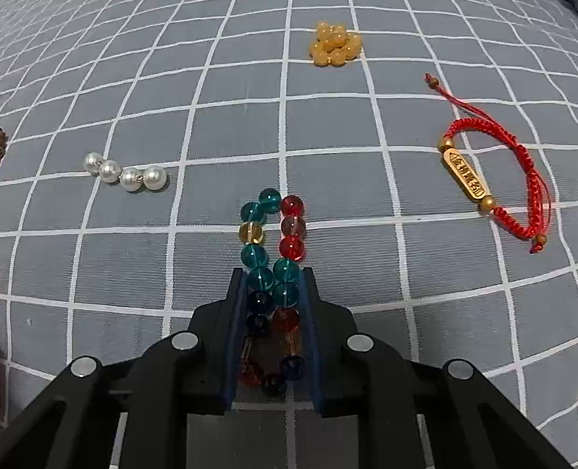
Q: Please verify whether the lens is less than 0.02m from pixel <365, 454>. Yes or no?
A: no
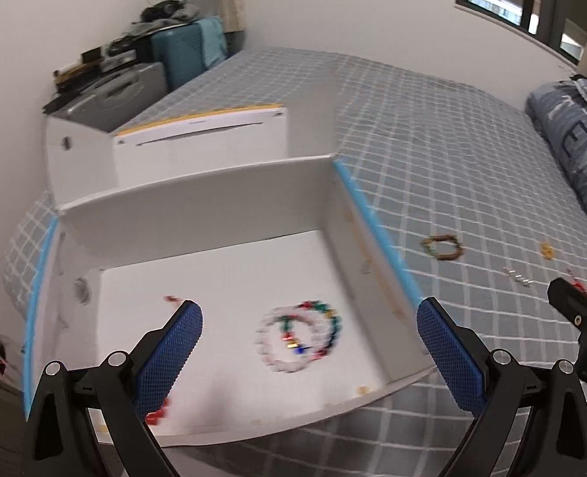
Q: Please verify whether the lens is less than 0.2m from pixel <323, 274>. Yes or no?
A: no
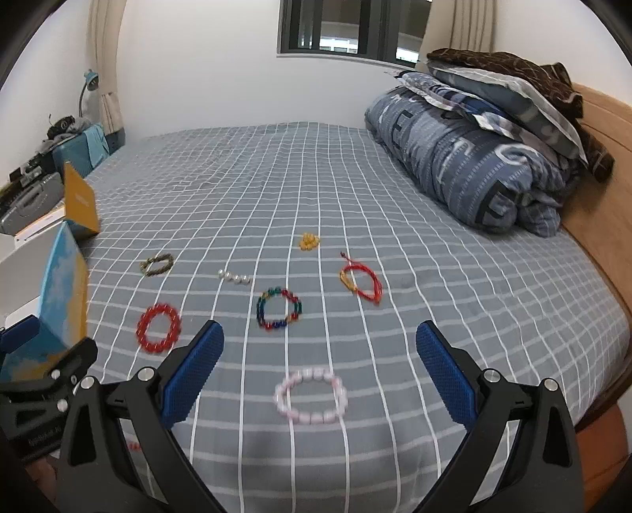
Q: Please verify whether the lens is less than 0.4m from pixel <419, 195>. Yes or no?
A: no
